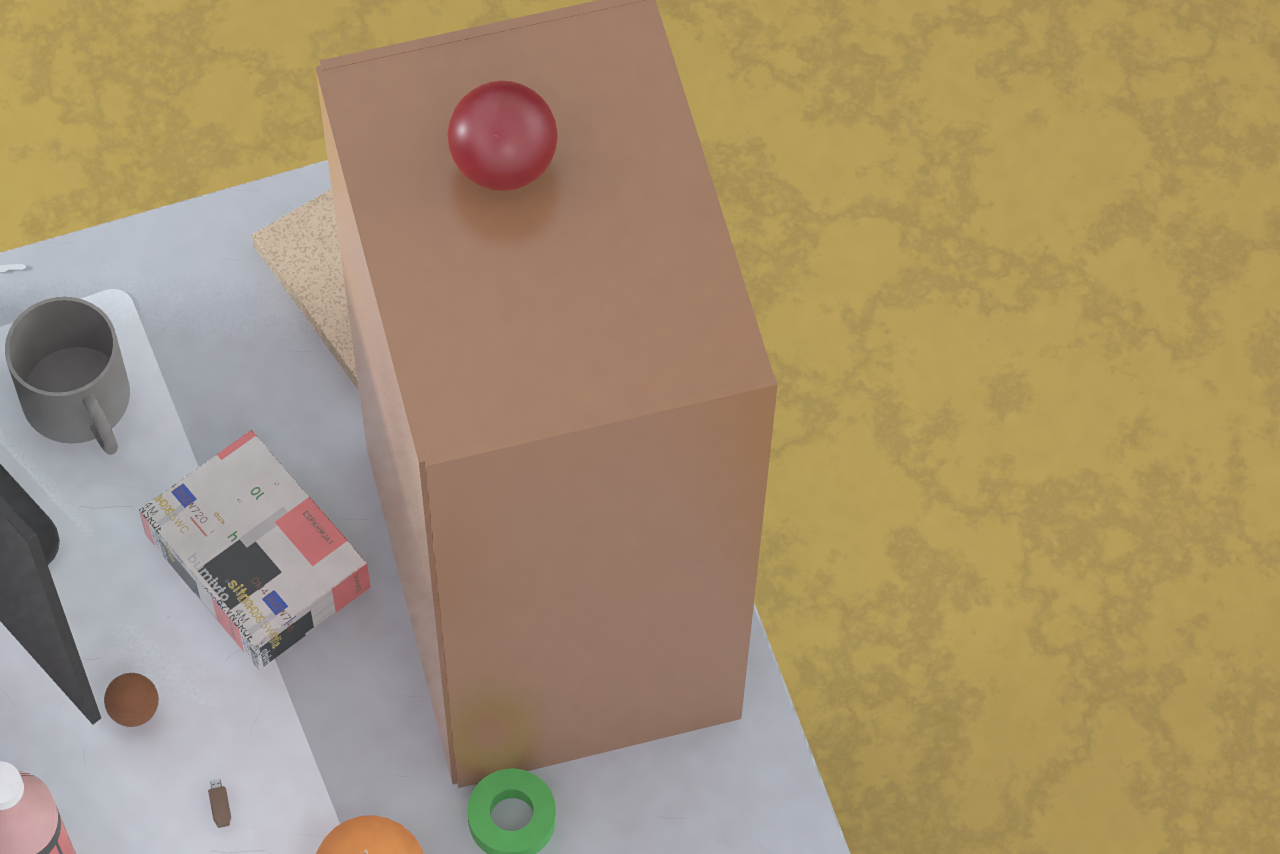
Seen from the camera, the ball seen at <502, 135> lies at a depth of 6.8 feet.
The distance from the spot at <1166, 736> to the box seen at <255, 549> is 3.4 feet.
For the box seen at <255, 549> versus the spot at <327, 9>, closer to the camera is the box seen at <255, 549>.
